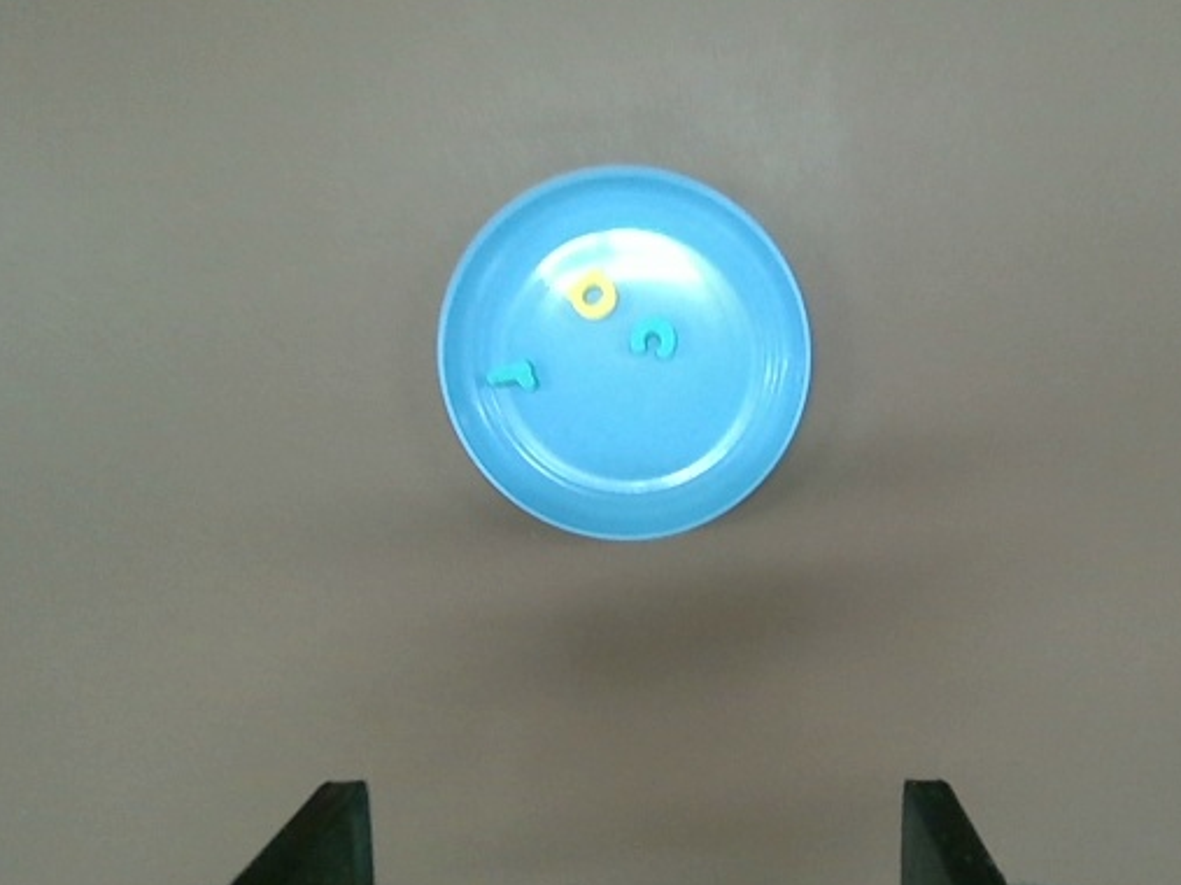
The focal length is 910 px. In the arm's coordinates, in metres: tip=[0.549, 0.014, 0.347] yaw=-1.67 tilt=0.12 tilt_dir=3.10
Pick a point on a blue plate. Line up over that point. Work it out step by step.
Blue plate: at (625, 357)
Spot straight below the gripper: (673, 442)
Gap right in the picture ≈ -0.026 m
Gap up in the picture ≈ 0.047 m
Picture right, in the arm's axes = (cos(yaw), sin(yaw)) = (cos(-1.67), sin(-1.67)) = (-0.099, -0.995)
Picture up, in the arm's axes = (-sin(yaw), cos(yaw)) = (0.995, -0.099)
Move = gap right * picture right + gap up * picture up = -0.026 * (-0.099, -0.995) + 0.047 * (0.995, -0.099) = (0.049, 0.021) m
Goal = tip + move = (0.549, 0.014) + (0.049, 0.021) = (0.598, 0.035) m
Length of the move = sqrt(0.049^2 + 0.021^2) = 0.053 m
Lined up before moving (within 0.02 m)? 0.053 >= 0.02, so no
